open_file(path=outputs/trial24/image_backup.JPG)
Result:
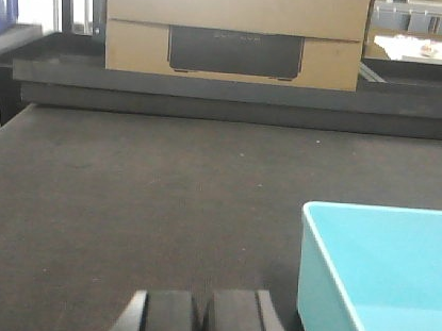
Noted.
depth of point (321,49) 973 mm
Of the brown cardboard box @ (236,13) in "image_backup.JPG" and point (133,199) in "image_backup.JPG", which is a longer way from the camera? the brown cardboard box @ (236,13) in "image_backup.JPG"
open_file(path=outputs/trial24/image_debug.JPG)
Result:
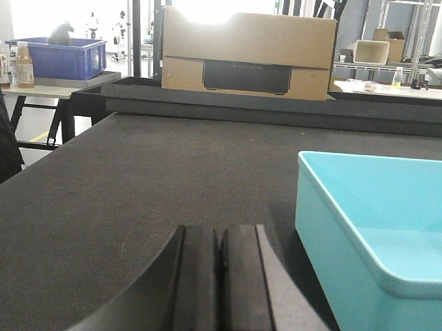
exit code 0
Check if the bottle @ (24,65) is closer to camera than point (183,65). nope
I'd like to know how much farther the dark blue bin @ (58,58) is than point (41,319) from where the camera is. 1123 mm
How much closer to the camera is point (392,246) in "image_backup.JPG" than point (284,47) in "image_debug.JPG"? 441 mm
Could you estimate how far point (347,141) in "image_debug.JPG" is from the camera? 864 mm
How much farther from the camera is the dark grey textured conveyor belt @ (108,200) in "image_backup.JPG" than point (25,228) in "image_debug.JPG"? 239 mm
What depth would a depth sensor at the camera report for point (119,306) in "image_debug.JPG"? 72 mm
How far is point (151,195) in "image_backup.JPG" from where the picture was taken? 678 mm
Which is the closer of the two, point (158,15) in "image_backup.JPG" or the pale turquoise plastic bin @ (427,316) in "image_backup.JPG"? the pale turquoise plastic bin @ (427,316) in "image_backup.JPG"
